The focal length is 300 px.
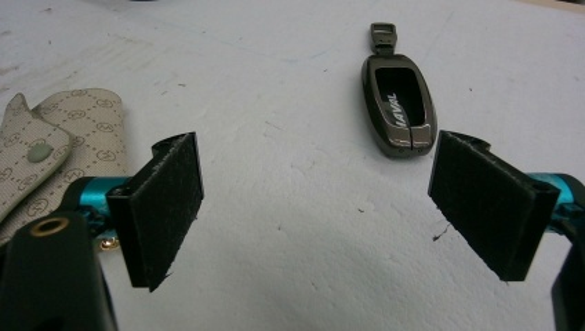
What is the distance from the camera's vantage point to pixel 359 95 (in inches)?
8.12

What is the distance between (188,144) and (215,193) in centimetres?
6.4

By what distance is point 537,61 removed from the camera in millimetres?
227

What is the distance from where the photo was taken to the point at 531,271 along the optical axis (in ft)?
0.416

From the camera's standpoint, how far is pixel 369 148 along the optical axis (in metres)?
0.174

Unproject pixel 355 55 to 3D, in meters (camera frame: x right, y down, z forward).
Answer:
(0.050, -0.087, 0.238)

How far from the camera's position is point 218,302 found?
12.1 cm

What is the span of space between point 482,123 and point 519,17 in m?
0.164

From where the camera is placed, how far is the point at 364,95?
0.193m

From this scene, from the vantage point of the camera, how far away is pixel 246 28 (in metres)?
0.271

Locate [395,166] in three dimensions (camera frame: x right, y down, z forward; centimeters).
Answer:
(5.7, 0.1, 16.5)

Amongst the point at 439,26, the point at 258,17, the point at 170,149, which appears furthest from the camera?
the point at 258,17

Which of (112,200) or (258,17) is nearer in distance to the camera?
(112,200)

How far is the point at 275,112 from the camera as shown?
0.196m

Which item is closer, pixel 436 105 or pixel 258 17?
pixel 436 105

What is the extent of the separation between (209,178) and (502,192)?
0.133m

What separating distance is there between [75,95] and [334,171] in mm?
158
